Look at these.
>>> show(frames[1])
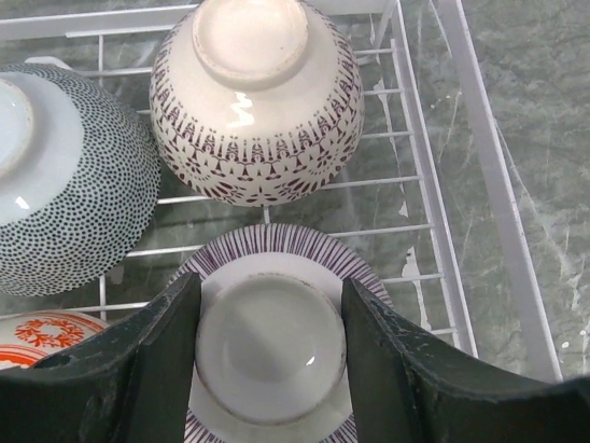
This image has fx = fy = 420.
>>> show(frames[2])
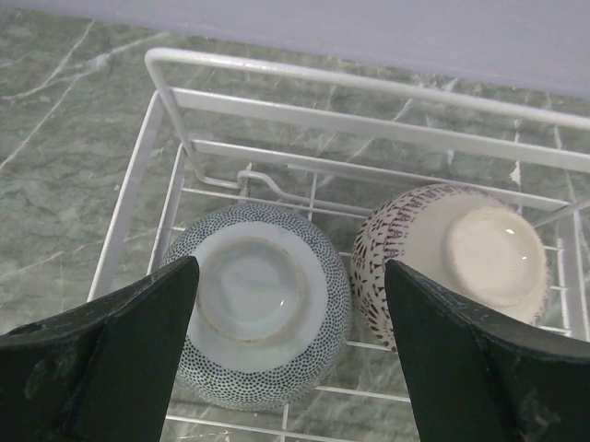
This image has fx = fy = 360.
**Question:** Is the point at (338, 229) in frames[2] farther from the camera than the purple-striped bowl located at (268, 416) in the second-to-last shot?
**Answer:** Yep.

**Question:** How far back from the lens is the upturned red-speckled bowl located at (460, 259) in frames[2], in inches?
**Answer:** 6.6 inches.

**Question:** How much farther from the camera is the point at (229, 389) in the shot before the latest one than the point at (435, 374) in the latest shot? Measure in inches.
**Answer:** 1.3 inches.

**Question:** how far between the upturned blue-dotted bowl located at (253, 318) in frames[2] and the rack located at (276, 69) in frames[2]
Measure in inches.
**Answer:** 4.1 inches.

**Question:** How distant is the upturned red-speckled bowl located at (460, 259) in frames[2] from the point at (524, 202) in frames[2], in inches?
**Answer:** 4.3 inches.

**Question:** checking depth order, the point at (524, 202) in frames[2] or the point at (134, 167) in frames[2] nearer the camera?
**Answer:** The point at (134, 167) in frames[2].

